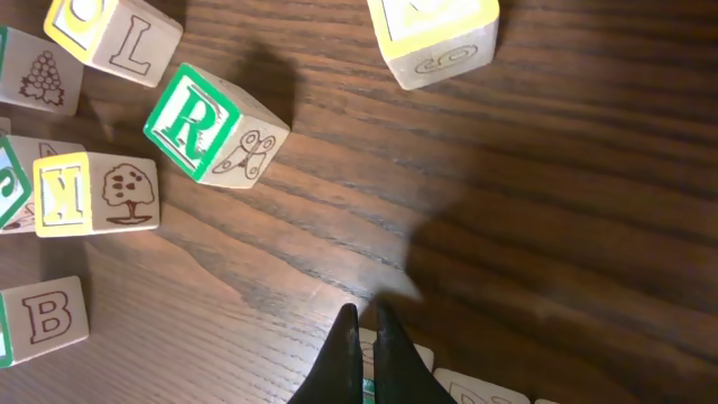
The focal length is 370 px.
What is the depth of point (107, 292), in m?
0.17
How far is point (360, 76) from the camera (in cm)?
12.8
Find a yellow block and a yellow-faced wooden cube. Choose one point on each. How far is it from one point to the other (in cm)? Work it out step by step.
Yellow block: pixel (61, 172), depth ≈ 13.4 cm
Yellow-faced wooden cube: pixel (95, 189), depth ≈ 13.1 cm
Offset across the image ≈ 1.6 cm
Depth offset = 13.4 - 13.1 = 0.3 cm
Distance = √(offset across the image² + depth offset²) = √(1.6² + 0.3²) = 1.6 cm
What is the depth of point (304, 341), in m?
0.14
